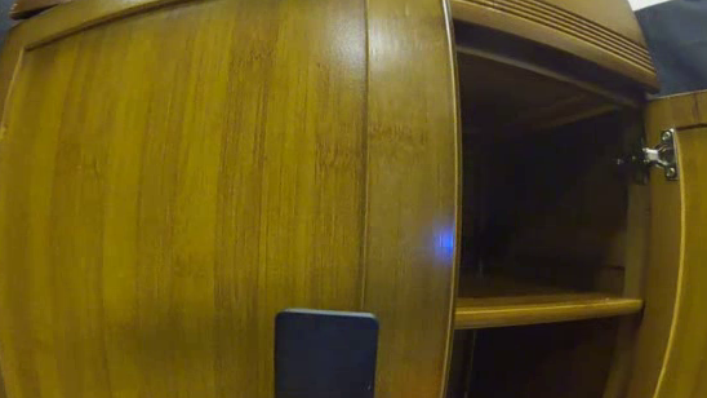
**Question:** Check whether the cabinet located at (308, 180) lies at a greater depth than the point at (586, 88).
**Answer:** No

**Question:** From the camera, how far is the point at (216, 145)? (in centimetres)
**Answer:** Depth: 15.8 cm.

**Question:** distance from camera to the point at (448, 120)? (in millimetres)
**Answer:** The camera is 143 mm from the point at (448, 120).

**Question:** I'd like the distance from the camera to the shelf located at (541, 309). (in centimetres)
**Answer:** The camera is 29.1 cm from the shelf located at (541, 309).

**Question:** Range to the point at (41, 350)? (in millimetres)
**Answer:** Approximately 157 mm.

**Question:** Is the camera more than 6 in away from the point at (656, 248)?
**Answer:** Yes

